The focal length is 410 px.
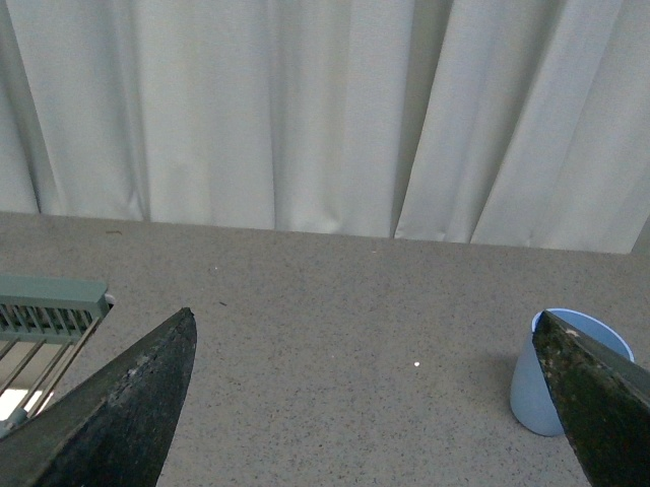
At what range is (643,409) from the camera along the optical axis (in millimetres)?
68

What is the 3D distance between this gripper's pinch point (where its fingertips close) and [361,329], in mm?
395

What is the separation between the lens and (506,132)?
22.70 inches

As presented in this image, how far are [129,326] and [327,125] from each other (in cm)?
37.0

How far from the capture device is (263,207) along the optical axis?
2.129 feet

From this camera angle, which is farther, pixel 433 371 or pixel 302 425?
pixel 433 371

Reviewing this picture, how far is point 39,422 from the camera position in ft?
0.207

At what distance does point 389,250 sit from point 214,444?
382 millimetres

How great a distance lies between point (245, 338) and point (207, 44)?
37.6cm

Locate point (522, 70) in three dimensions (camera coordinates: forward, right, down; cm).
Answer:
(53.2, 26.3, -23.7)

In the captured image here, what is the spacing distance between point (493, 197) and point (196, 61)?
46.7cm

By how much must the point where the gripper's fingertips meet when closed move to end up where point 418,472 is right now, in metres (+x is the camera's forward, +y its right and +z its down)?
(0.248, 0.074, 0.173)

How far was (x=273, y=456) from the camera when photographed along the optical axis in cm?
35.4

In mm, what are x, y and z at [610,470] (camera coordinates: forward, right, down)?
(76, 54, 42)

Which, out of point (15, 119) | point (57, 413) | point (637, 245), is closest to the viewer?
point (57, 413)

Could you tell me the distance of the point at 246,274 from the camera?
565 millimetres

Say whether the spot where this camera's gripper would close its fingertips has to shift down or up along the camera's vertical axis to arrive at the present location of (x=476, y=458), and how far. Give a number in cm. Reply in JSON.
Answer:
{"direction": "down", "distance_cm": 16.8}

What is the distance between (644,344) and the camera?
49.8 centimetres

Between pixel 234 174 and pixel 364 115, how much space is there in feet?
0.701

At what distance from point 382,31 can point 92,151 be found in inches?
17.76

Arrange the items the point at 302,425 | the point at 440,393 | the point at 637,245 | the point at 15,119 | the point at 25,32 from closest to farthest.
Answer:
the point at 302,425 → the point at 440,393 → the point at 25,32 → the point at 15,119 → the point at 637,245

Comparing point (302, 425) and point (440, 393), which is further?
point (440, 393)

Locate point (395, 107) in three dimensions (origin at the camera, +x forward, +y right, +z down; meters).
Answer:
(0.551, 0.097, -0.194)

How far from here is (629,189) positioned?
601mm

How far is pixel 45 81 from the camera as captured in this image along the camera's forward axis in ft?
1.781

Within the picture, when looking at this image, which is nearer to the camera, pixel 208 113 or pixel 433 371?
pixel 433 371

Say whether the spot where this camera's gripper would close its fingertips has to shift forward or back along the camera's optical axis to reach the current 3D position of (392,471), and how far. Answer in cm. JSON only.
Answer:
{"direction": "forward", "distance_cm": 24.7}
